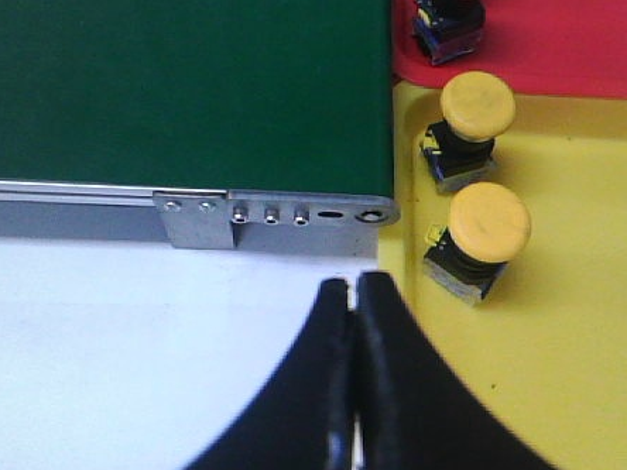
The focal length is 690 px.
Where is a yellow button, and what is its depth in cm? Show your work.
Location: (489, 226)
Opposite edges: (448, 222), (530, 222)
Apparent span = 530 − 448 = 82 px
Real span ≈ 3.7 cm
Distance from the camera = focal length × real span / apparent span = 690 × 3.7 / 82 = 31.1 cm
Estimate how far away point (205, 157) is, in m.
0.33
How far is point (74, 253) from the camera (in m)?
0.37
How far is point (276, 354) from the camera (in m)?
0.35
